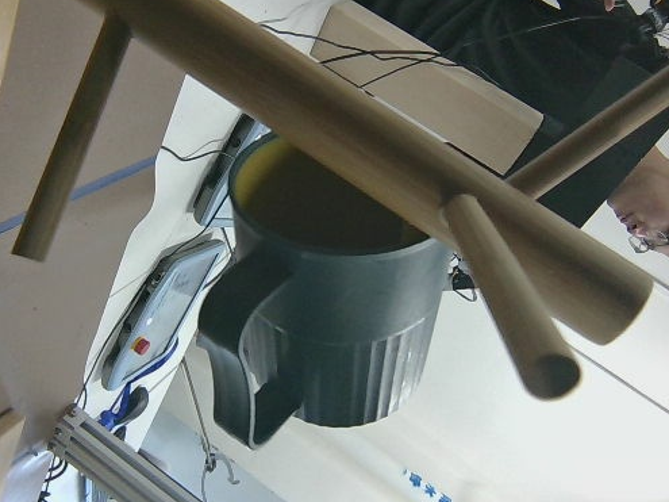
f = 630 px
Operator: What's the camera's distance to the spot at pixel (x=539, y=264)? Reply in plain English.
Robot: Close to 173 millimetres.
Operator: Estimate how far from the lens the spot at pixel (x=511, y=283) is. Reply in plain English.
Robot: I'd estimate 126 millimetres.
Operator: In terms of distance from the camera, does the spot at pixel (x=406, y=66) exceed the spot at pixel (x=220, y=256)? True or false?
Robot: False.
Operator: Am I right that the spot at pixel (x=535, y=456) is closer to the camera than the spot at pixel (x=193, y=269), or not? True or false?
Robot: False.
